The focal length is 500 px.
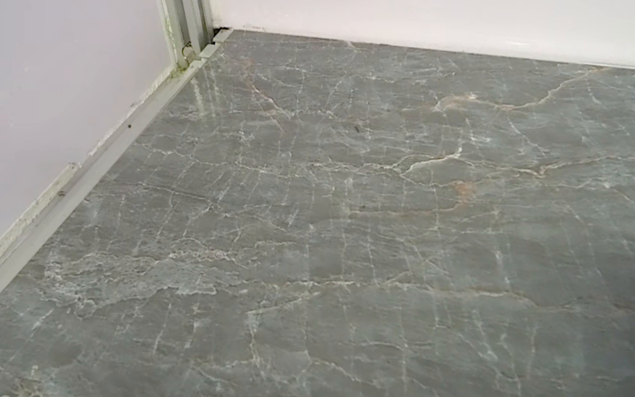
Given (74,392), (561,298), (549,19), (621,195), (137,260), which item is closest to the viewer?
(74,392)

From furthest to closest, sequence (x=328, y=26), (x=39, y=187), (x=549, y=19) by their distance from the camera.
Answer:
(x=328, y=26) > (x=549, y=19) > (x=39, y=187)

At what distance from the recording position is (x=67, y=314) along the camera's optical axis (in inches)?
9.63

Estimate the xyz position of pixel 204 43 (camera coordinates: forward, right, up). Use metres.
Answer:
(0.493, -0.112, 0.143)

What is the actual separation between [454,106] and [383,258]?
14.3 cm

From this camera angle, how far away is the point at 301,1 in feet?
1.509

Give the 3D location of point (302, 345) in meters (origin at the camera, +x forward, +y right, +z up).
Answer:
(0.229, -0.007, -0.062)

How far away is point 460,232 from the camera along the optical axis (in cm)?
27.4

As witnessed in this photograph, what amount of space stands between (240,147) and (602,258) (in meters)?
0.214

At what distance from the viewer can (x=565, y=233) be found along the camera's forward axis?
271 mm

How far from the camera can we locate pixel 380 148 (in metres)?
0.329

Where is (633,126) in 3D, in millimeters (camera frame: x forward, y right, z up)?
(332, 199, 42)

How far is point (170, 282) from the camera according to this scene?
25.7cm

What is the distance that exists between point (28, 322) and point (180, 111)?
0.178m

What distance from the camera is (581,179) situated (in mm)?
299

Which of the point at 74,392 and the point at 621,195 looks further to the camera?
the point at 621,195

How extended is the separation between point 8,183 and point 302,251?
0.666 ft

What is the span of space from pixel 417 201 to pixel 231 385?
142 millimetres

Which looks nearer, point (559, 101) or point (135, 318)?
point (135, 318)

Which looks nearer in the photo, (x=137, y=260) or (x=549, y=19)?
(x=137, y=260)

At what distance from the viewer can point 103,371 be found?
0.223 meters

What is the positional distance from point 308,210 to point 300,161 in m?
0.043

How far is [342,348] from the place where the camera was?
0.227 meters
